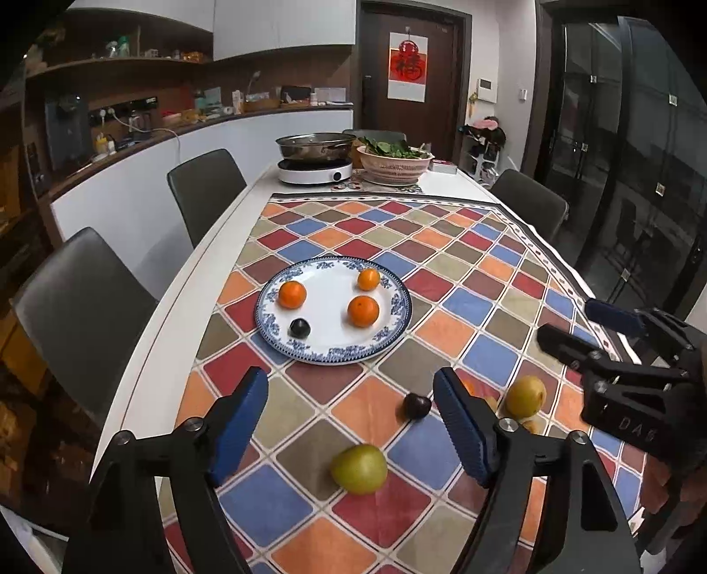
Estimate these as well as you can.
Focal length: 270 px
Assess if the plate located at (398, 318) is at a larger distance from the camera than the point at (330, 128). no
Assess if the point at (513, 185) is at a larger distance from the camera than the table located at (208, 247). yes
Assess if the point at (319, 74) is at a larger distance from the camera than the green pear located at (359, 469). yes
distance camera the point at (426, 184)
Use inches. 33.5 in
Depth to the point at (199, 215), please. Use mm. 736 mm
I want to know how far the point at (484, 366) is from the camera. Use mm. 306 mm
